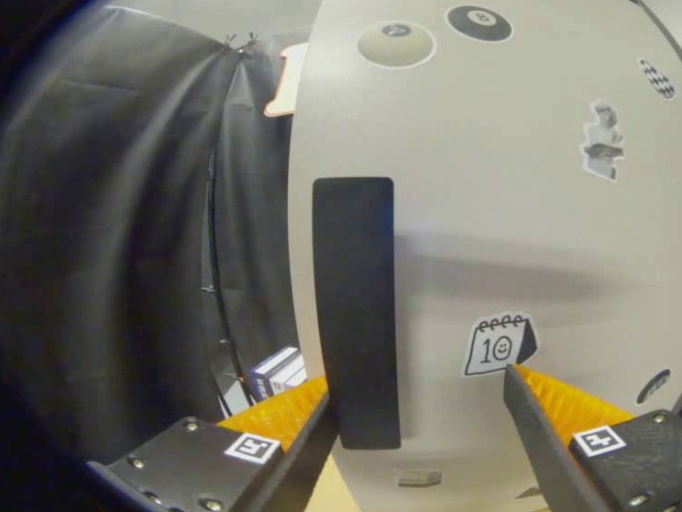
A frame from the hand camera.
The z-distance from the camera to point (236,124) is 78.9 cm.
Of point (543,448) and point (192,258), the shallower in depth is point (543,448).
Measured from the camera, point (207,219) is 82.5 cm away.
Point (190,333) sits 78.4 cm from the camera.
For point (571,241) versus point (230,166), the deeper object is point (230,166).
